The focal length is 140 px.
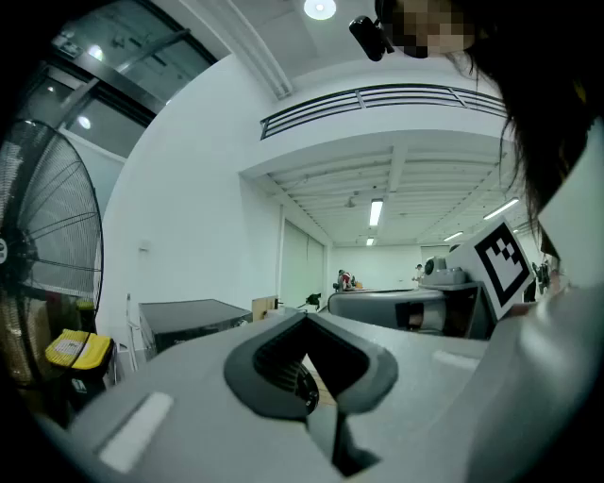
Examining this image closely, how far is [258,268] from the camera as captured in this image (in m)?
1.987

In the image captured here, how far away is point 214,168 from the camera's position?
132.1cm

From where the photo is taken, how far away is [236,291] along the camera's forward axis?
62.39 inches

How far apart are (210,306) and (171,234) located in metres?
0.705

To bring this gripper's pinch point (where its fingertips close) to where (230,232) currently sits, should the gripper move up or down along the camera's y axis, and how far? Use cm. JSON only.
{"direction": "up", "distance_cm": 18.5}

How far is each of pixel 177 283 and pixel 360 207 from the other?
334.3 centimetres

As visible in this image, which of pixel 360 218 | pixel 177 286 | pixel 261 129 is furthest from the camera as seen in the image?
pixel 360 218

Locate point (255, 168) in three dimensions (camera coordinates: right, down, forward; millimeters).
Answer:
(-608, -947, 1611)

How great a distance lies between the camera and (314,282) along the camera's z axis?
15.672 feet

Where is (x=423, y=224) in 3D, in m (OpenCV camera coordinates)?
(3.674, -0.609, 3.607)

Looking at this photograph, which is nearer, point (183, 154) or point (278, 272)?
point (183, 154)

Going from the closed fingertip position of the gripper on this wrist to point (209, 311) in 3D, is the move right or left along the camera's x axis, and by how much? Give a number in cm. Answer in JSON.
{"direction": "left", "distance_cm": 57.8}

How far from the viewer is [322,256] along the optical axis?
18.913 ft

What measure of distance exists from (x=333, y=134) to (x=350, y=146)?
214mm

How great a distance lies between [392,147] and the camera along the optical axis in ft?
4.551

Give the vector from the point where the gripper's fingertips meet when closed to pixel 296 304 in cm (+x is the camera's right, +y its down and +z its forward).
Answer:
(-18.4, 147.1, 330.2)

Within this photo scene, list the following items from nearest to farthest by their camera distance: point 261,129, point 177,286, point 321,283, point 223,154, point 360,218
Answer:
point 177,286 < point 223,154 < point 261,129 < point 360,218 < point 321,283

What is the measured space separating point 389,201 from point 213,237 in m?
2.752

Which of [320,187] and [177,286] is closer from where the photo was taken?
[177,286]

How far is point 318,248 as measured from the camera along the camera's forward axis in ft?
17.508

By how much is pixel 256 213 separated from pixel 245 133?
48.73 inches

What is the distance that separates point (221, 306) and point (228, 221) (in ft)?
3.312

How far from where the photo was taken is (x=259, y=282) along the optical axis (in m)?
1.986

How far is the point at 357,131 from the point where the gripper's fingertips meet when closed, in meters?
1.594

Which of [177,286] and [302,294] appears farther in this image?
[302,294]

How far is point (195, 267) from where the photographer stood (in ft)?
3.764

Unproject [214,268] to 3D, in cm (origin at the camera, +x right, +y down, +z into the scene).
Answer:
(-93.6, 26.0, 134.3)
